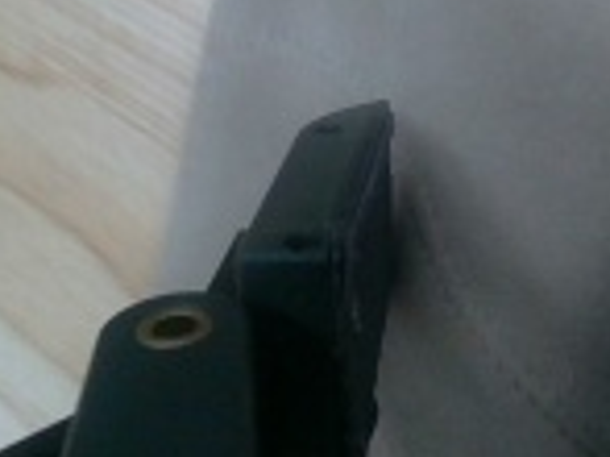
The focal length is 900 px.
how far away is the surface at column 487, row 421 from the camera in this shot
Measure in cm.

9.0 cm

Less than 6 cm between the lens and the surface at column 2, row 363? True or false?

False

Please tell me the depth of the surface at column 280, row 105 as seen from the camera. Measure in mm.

116 mm

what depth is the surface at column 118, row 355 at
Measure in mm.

69 mm

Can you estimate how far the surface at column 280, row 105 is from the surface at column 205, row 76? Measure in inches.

0.8 in

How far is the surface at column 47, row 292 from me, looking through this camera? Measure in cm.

12.9 cm

